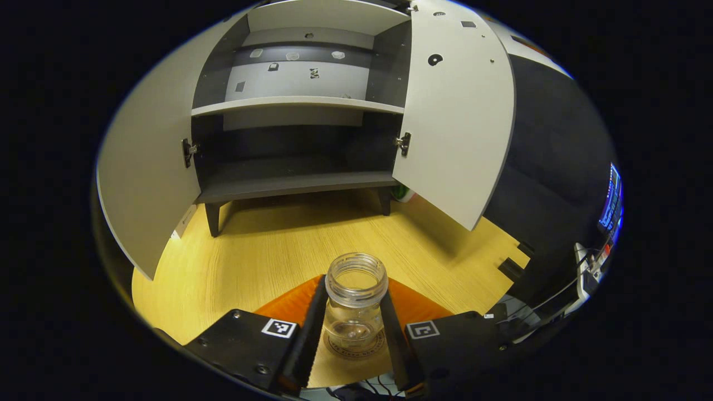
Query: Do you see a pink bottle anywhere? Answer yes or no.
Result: No.
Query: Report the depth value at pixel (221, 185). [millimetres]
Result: 334 mm.
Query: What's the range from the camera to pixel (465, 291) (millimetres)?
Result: 281 mm.
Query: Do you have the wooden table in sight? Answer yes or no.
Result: Yes.
